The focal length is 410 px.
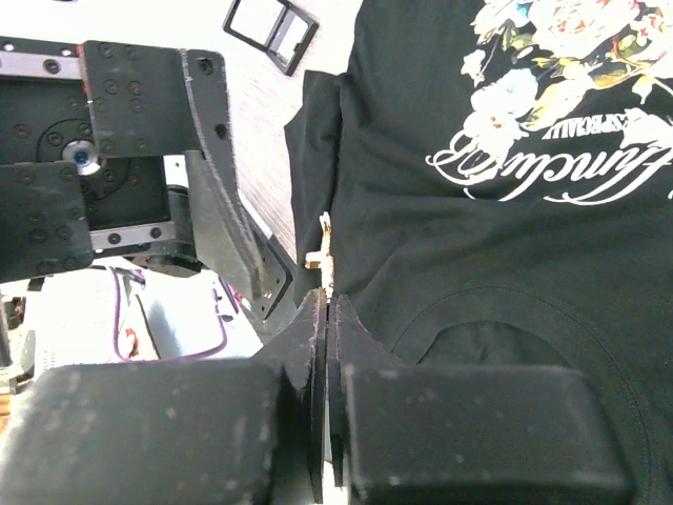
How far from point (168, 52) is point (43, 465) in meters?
0.21

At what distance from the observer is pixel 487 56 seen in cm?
31.2

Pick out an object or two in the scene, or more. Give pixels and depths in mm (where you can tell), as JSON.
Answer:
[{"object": "brooch", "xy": [327, 257]}, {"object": "shirt", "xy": [505, 231], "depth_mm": 280}]

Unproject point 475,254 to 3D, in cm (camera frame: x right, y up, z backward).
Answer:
(9.9, -0.1, -29.6)

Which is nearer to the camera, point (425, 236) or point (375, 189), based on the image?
point (425, 236)

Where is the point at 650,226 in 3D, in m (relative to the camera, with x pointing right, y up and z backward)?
(0.171, 0.014, -0.223)

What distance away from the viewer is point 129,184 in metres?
0.21

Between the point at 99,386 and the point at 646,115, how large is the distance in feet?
0.95

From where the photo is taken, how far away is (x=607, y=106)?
9.60 inches

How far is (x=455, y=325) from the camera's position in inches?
11.83

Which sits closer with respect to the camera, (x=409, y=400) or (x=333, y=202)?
(x=409, y=400)

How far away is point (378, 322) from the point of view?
34.5cm

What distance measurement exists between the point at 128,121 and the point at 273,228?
1.007 ft

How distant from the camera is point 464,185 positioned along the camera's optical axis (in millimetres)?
308

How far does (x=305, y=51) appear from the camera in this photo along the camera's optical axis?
49.1 centimetres

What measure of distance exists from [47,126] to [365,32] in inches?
12.67

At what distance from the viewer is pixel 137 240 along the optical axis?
211 mm

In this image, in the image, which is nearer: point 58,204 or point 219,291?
point 58,204
